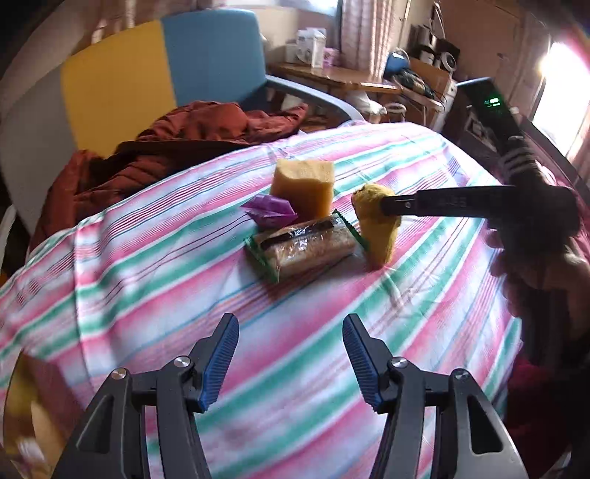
Pixel (347, 220) or pixel (334, 98): which one is farther away from the camera?
Pixel (334, 98) is deeper.
What's the z-distance of pixel (228, 200) from the camera, in centimeters? Roughly is fine.
It's 27 cm away.
Tell me the distance from the camera to pixel (430, 290). (Unit: centimeters) Roughly is fine.
Maybe 22 cm.
How far away from the viewer does pixel (203, 325) sit, in centimeters? Roughly is fine.
Estimated at 18 cm.
Could you estimate how far pixel (192, 144) is from the camera, in centimeters? Roughly is fine.
35 cm, roughly.
If you measured straight from pixel (203, 325) to pixel (228, 200) with a ruler, what would you get, in centimeters? Roughly is fine.
They're about 16 cm apart.
